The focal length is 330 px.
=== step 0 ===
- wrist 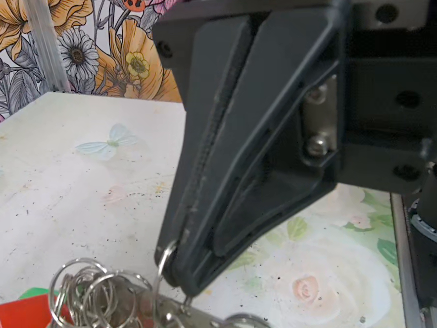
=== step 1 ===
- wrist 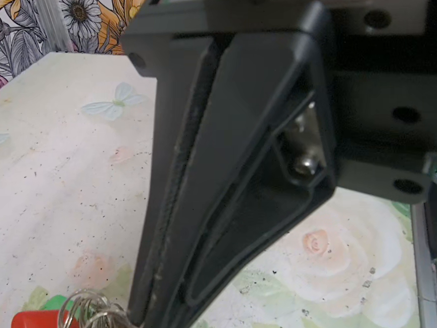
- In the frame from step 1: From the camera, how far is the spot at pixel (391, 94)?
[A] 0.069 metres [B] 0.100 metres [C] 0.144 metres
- B
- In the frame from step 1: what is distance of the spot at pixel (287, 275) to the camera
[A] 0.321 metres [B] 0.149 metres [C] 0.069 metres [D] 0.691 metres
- A
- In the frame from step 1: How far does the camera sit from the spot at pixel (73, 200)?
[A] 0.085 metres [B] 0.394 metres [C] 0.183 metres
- B
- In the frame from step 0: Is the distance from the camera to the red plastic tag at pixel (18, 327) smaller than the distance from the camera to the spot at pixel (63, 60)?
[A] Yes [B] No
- A
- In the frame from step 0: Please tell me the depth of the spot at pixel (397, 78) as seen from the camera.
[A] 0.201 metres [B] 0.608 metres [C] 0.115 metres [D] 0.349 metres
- C
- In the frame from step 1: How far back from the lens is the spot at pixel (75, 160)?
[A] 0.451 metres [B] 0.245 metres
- A
